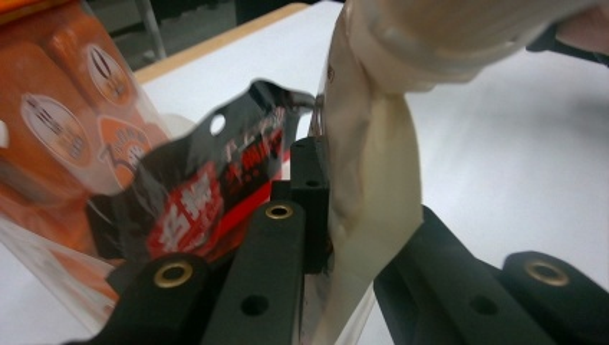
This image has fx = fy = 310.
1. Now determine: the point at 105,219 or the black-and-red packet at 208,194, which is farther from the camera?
The black-and-red packet at 208,194.
